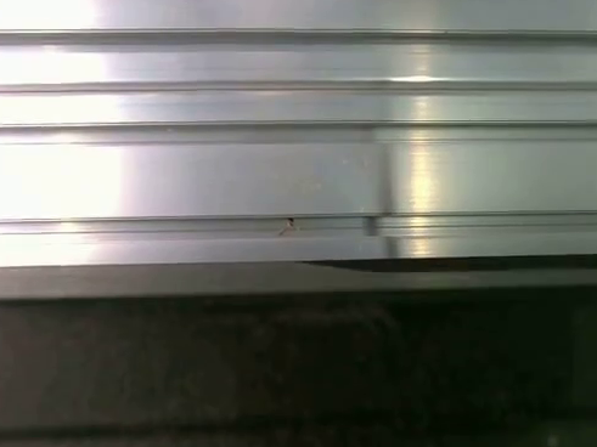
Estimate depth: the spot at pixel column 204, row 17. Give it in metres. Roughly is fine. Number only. 0.20
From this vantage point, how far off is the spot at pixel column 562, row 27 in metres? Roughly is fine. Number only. 0.21
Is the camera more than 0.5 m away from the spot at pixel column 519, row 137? no
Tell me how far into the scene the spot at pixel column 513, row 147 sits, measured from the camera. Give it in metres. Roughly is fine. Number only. 0.21
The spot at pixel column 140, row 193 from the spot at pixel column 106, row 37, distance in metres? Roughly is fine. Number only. 0.07
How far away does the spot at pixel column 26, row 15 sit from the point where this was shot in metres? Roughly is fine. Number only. 0.19
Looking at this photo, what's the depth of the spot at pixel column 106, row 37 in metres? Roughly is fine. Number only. 0.20
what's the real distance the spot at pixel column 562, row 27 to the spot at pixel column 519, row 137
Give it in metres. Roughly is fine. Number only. 0.05
